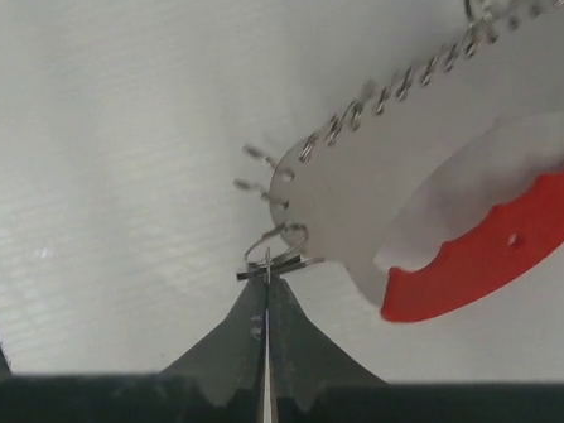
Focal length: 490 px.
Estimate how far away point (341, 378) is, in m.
0.078
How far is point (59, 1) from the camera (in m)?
0.209
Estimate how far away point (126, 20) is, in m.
0.207
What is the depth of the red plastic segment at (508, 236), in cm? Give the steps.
Real size ~ 2.8 cm
Endpoints: (491, 210), (530, 268)
Size in pixels = sqrt((530 - 491)**2 + (268 - 210)**2) = 70 px
Distance from the camera = focal length * real size / size in pixels = 490 * 2.8 / 70 = 19.6 cm
